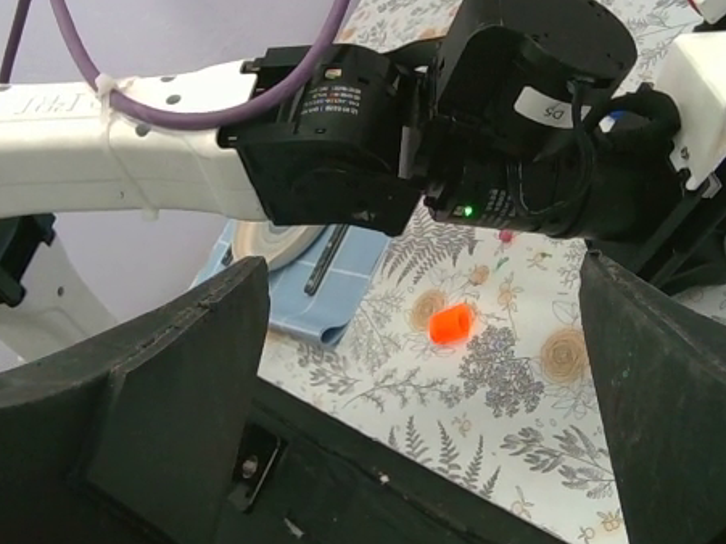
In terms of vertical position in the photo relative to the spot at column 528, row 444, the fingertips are further up.
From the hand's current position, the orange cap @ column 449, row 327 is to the right.
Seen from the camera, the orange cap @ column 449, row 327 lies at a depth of 51 centimeters.
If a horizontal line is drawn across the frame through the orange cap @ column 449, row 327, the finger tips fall above it.
